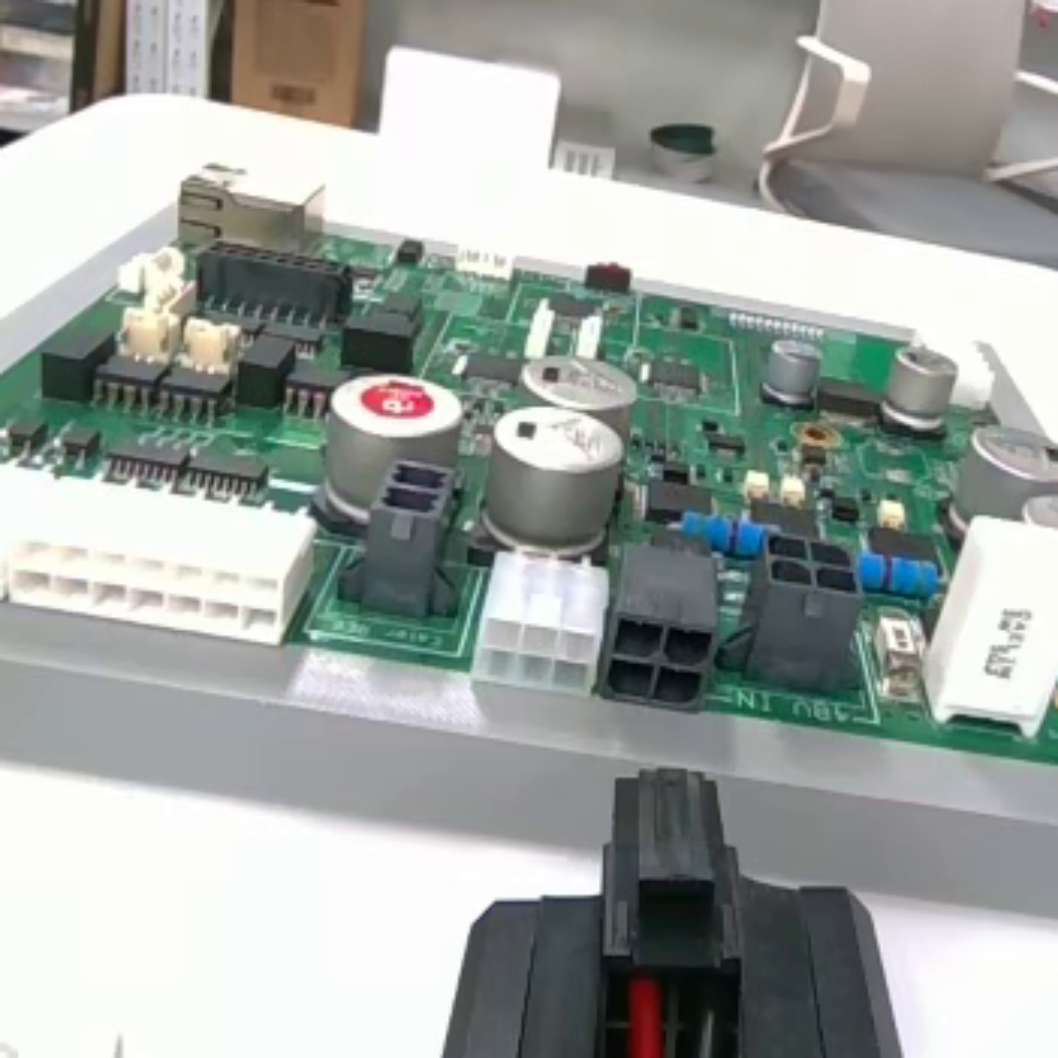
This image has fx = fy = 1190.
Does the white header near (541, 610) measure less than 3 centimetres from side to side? yes
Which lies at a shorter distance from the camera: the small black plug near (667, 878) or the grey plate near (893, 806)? the small black plug
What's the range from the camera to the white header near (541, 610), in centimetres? 14.3 centimetres
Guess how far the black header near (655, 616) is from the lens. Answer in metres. 0.142 metres
